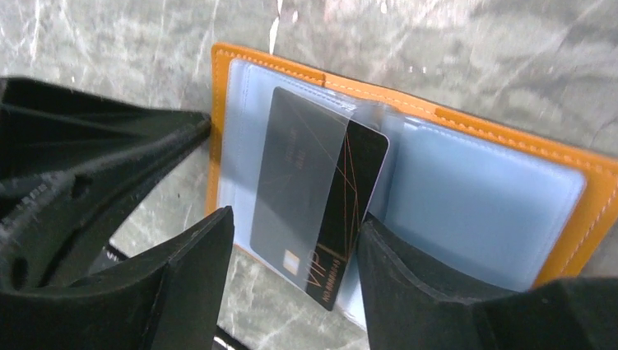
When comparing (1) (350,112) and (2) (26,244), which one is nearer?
(2) (26,244)

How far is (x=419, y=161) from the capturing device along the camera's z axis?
0.415 feet

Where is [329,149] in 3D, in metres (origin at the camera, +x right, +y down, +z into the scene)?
(0.008, -0.010, 0.138)

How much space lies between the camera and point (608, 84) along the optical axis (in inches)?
4.00

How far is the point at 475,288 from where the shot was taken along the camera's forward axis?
6.9 cm

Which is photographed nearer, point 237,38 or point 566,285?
point 566,285

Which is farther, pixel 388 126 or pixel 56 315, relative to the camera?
pixel 388 126

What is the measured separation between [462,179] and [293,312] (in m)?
0.12

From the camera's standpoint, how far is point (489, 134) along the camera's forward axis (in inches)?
4.60

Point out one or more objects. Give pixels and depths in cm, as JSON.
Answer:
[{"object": "black card", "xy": [316, 194], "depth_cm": 14.7}, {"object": "card holder", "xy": [485, 198], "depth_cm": 11.8}]

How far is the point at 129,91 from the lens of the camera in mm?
207

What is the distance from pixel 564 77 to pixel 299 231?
0.361 feet

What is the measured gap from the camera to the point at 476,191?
118 mm

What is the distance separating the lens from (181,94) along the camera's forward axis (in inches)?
7.35

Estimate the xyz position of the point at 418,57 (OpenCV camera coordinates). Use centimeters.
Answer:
(3.8, -4.1, 12.4)

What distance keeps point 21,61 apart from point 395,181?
11.29 inches

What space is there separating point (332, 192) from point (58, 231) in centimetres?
9.2

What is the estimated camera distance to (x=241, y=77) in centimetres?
15.7
